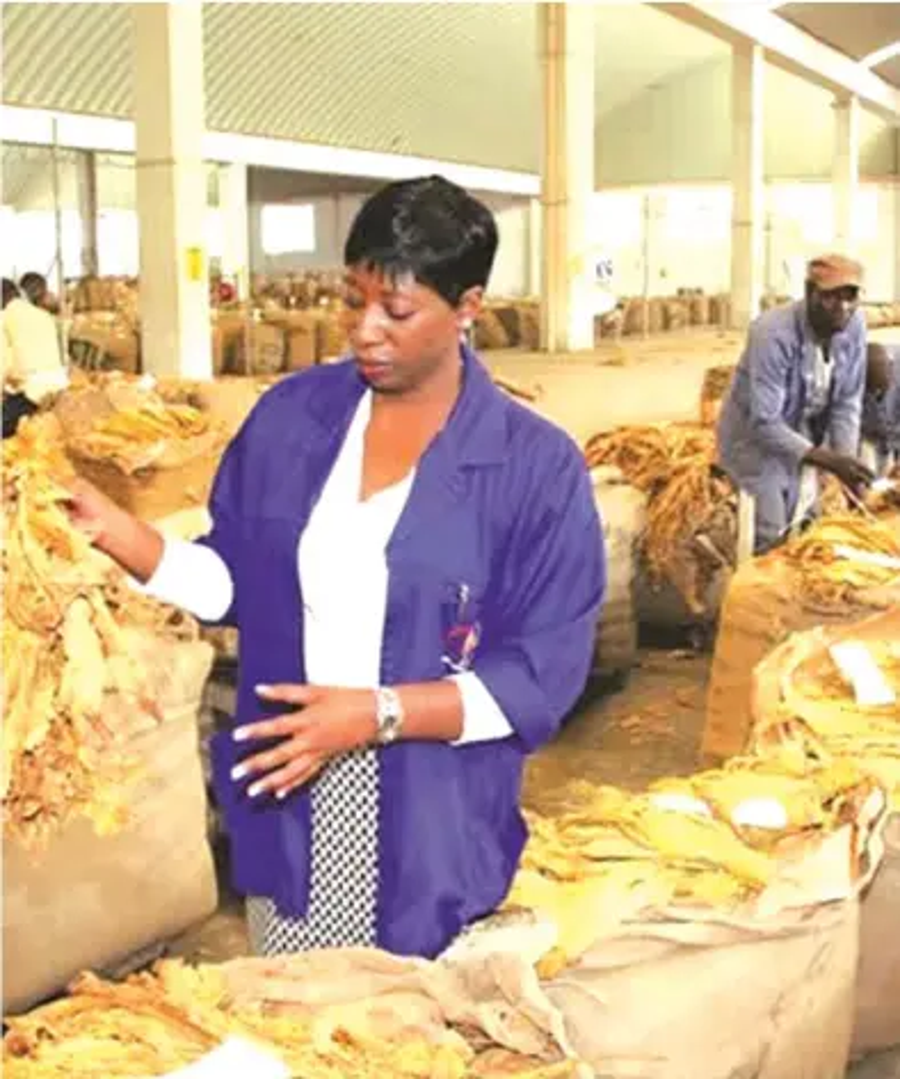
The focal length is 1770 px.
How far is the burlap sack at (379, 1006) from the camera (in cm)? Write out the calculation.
Edge pixels: (229, 1006), (553, 1006)
Actual size: about 35.0 cm
Apparent size = 553 - 229 = 324 px
Distance from the camera = focal length * actual size / apparent size = 1770 * 35.0 / 324 = 191.2 cm
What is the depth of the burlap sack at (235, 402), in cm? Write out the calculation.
Edge pixels: (196, 384), (271, 384)
Actual size: about 30.0 cm
Apparent size = 271 - 196 = 75 px
Distance from the camera = focal length * actual size / apparent size = 1770 * 30.0 / 75 = 708.0 cm
